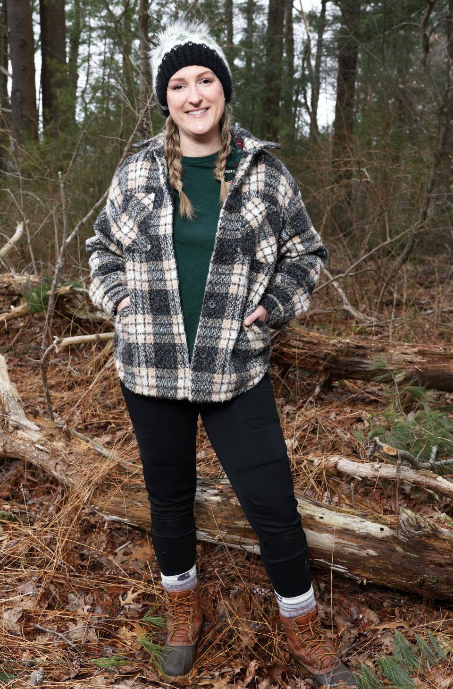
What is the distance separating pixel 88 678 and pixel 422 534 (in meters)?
1.51

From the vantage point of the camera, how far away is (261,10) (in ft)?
50.1

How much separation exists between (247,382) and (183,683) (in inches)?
51.1

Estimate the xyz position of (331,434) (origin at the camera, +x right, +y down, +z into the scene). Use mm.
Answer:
(694, 590, 3627)

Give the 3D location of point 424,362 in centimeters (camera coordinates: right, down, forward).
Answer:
(138, 12, 382)

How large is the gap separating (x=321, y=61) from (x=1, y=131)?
8.75m

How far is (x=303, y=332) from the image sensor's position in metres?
4.15

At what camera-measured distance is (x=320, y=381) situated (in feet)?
13.5

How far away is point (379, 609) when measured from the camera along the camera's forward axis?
2.55 m

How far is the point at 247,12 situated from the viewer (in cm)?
1363

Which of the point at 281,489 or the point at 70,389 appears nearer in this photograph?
the point at 281,489

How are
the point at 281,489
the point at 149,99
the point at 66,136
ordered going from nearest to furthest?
1. the point at 281,489
2. the point at 149,99
3. the point at 66,136

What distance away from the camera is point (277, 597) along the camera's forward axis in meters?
2.26

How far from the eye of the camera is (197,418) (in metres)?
2.35

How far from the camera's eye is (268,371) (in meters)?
2.26

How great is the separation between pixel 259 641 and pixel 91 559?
1.03 metres

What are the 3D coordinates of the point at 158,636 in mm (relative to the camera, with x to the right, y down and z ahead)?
(-311, 1342, 2531)

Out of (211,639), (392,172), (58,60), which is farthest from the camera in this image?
(58,60)

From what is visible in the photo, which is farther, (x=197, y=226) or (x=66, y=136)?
(x=66, y=136)

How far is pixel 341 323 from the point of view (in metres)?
5.57

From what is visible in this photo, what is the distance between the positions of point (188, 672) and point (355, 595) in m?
0.84

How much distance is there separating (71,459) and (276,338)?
1.71 metres

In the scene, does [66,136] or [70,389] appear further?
[66,136]
